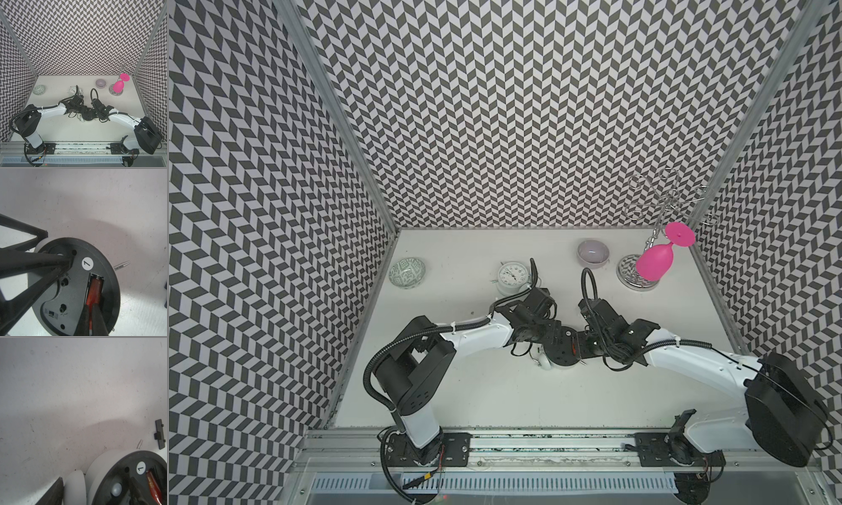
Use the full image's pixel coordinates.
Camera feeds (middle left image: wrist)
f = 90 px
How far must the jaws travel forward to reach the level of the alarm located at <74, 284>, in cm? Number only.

1.6

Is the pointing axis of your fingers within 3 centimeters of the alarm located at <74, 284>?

Yes

